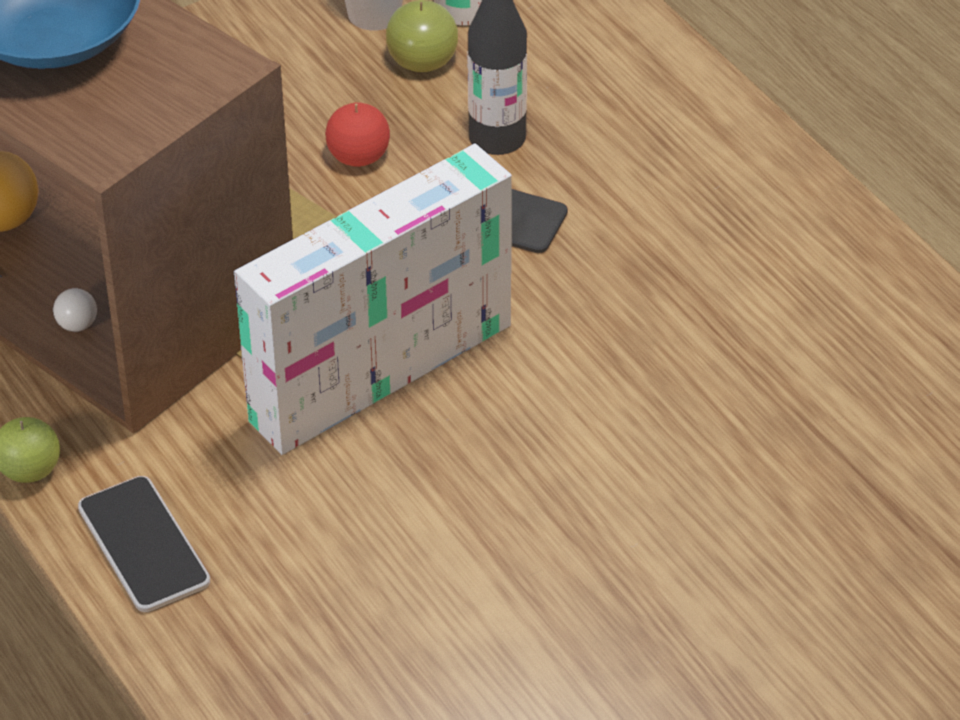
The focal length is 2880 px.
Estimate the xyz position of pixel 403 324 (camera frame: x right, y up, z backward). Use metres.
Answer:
(-0.071, 0.033, -2.683)

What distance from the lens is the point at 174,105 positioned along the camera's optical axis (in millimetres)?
2554

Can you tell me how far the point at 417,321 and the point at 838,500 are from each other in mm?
425

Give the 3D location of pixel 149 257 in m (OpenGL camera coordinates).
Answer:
(-0.296, 0.092, -2.579)

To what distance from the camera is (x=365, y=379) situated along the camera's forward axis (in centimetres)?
269.6

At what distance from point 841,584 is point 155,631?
0.612 m

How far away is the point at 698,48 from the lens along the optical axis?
308.2 centimetres

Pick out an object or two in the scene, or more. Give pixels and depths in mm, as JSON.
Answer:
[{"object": "ball", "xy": [75, 309], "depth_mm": 2749}]

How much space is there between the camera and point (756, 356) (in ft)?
9.082

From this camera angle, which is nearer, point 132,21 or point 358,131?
point 132,21

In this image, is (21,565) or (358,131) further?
(21,565)

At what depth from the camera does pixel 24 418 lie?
2.646m

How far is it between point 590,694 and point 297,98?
2.729 feet

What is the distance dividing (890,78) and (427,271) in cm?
149.4

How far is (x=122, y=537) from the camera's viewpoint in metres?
2.605

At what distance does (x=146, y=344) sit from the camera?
264.3cm

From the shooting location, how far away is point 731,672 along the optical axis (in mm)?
2507
